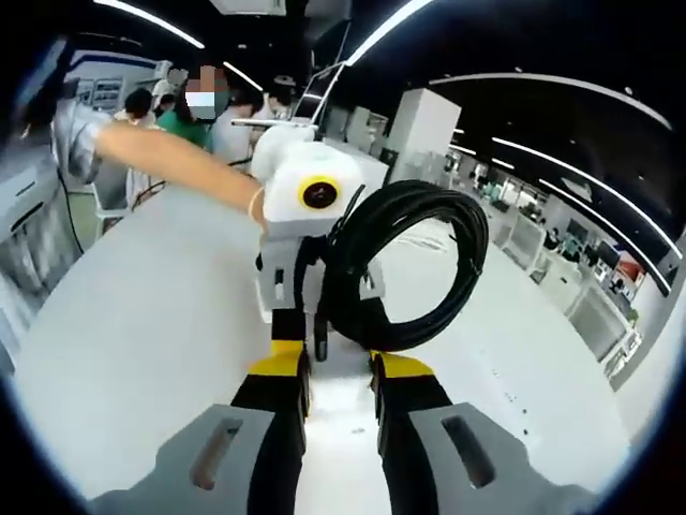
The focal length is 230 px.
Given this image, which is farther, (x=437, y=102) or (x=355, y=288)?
(x=437, y=102)

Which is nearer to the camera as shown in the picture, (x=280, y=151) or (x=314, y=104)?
(x=280, y=151)

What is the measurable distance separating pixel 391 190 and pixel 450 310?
0.255 feet

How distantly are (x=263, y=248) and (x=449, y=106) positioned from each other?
475.3 centimetres

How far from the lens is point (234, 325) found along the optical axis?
204 millimetres

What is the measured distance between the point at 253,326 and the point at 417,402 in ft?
0.611

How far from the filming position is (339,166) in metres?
0.138

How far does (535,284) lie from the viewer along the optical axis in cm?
58.1

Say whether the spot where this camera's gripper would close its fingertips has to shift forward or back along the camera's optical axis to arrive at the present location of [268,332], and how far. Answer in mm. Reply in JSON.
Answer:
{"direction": "forward", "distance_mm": 85}

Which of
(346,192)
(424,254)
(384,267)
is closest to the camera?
(346,192)

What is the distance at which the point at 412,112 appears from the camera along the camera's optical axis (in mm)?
3501

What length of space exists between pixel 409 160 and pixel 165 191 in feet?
13.628

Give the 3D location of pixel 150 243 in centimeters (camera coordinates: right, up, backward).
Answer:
(-29.6, 2.1, -25.6)

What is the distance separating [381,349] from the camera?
11.4cm

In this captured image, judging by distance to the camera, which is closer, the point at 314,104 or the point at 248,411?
the point at 248,411

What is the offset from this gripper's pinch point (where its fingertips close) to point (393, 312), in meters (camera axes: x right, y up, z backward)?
(0.057, -0.020, -0.164)

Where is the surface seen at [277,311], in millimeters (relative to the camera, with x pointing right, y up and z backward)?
(-43, -36, -141)

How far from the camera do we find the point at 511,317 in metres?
0.361

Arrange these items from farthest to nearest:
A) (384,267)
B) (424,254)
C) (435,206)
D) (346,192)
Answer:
1. (424,254)
2. (384,267)
3. (346,192)
4. (435,206)

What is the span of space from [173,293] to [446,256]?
549 millimetres

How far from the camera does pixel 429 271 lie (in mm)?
422

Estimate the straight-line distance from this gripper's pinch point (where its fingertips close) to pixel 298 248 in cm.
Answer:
8.9

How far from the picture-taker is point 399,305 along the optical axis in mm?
308

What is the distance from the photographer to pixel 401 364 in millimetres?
99

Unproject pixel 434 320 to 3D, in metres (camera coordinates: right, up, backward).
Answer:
(0.053, -0.037, -0.119)

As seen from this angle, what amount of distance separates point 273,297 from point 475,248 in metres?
0.130

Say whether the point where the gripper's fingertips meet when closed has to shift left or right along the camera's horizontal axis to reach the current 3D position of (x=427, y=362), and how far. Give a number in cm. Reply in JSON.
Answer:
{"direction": "right", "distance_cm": 8.6}
